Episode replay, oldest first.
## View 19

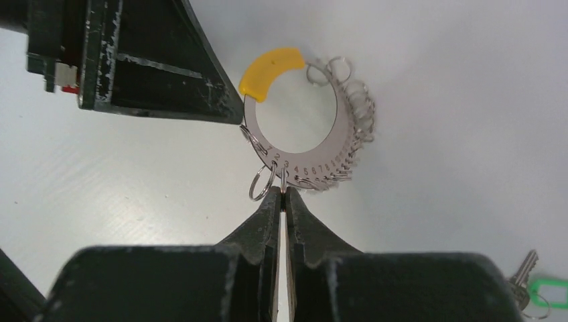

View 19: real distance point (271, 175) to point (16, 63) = 23 cm.
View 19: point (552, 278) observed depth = 25 cm.
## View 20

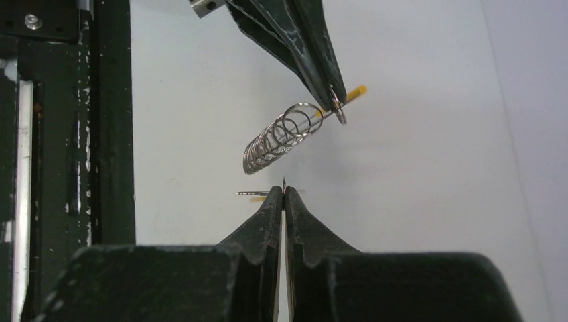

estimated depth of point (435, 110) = 52 cm.
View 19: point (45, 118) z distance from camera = 23 cm.
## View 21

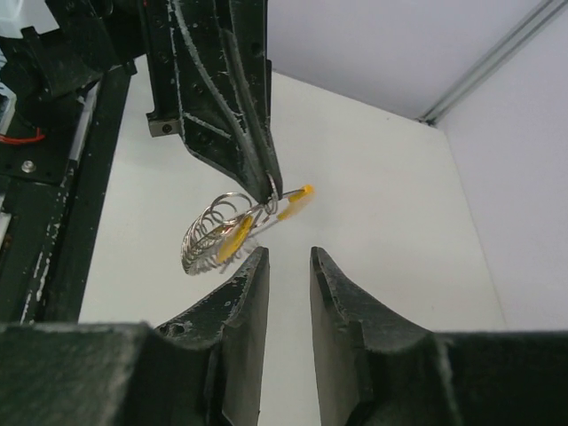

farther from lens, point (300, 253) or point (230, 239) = Point (300, 253).
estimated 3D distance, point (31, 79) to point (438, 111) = 84 cm.
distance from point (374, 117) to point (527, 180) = 32 cm.
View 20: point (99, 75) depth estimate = 32 cm.
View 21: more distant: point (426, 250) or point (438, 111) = Point (438, 111).
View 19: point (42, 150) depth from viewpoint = 23 cm.
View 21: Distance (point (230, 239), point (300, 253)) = 37 cm.
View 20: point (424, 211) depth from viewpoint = 47 cm.
